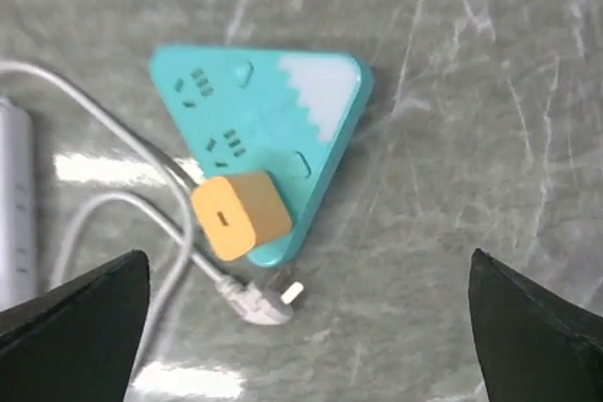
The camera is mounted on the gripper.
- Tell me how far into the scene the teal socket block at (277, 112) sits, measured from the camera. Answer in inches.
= 12.8
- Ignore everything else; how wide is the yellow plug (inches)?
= 1.8
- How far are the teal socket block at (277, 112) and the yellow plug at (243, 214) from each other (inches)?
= 2.8
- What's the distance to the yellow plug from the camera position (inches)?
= 11.3
